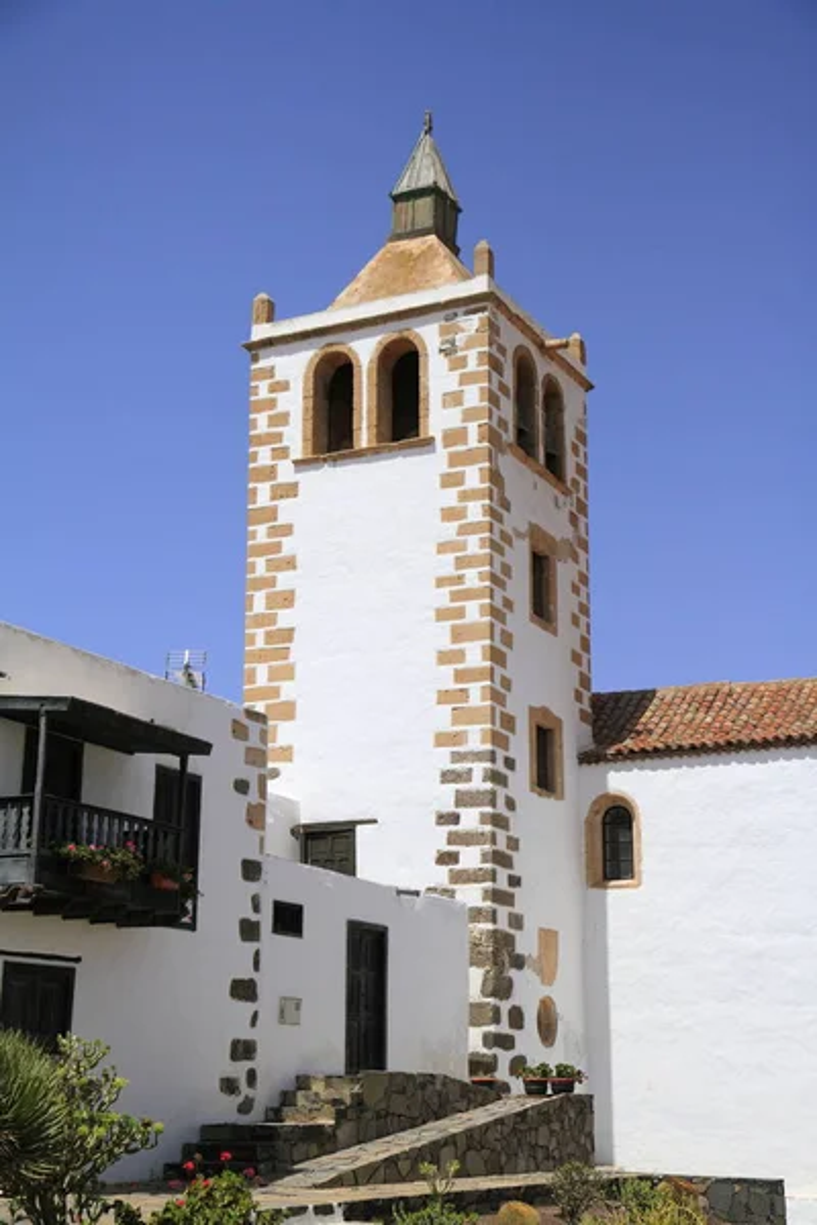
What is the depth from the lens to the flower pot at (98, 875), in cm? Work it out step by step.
Opposite edges: (78, 873), (117, 875)
Physical size across the view ≈ 35.4 cm
Size in the image = sqrt((117 - 78)^2 + (875 - 873)^2) = 39 px
Focal length ≈ 1740 px
Depth = focal length * physical size / size in the image = 1740 * 35.4 / 39 = 1579.4 cm
